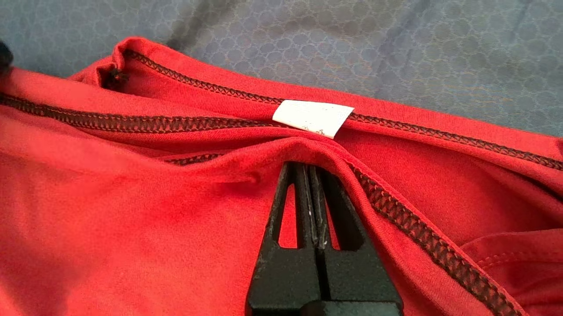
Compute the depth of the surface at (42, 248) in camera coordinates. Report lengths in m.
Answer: 0.13 metres
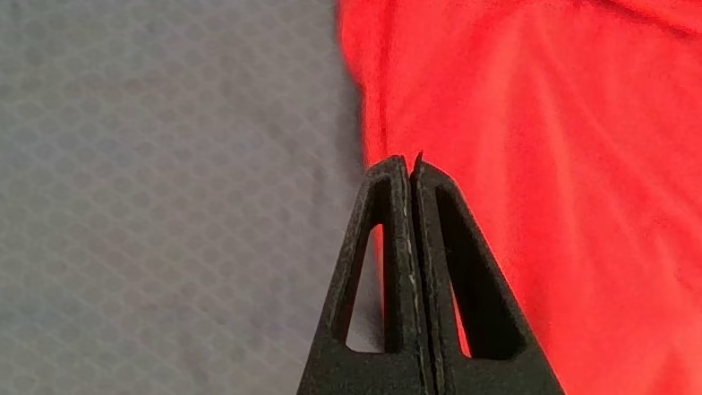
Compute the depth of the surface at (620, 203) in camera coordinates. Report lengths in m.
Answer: 0.24 metres
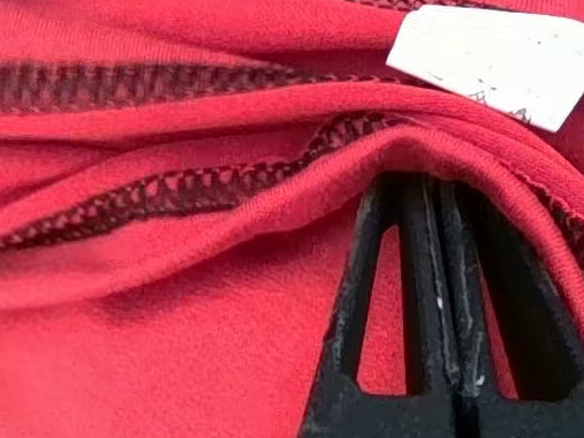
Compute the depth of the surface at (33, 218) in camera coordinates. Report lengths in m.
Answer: 0.12 metres
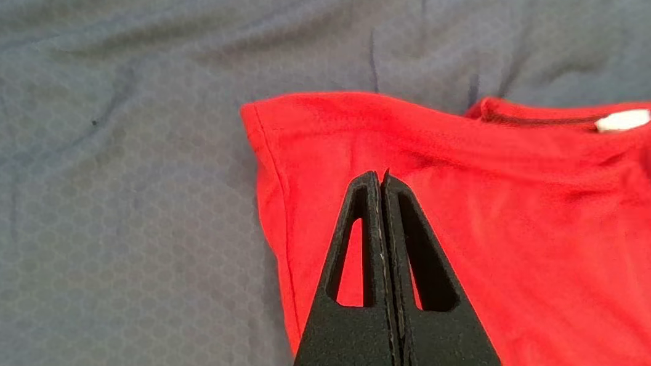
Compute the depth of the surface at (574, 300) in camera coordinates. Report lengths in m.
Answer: 0.22 metres
